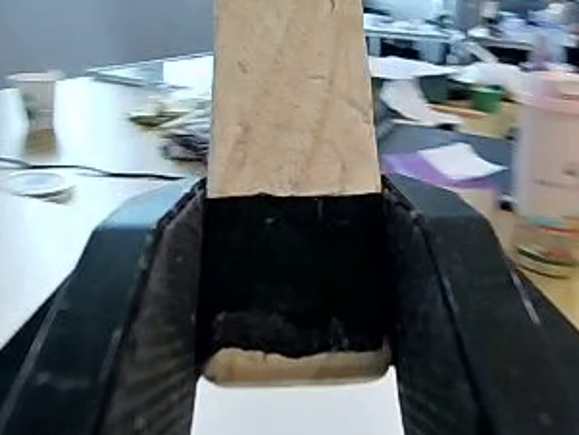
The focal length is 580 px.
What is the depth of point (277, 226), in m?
0.09
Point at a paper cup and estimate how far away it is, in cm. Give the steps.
Location: (564, 197)
Endpoints: (554, 276), (574, 75)
Size in the image = sqrt((574 - 554)^2 + (276 - 75)^2) = 202 px
True size ≈ 19.6 cm
Distance from the camera = focal length * true size / size in the image = 580 * 19.6 / 202 = 56.3 cm
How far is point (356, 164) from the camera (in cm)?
9.3
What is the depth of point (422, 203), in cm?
8.1
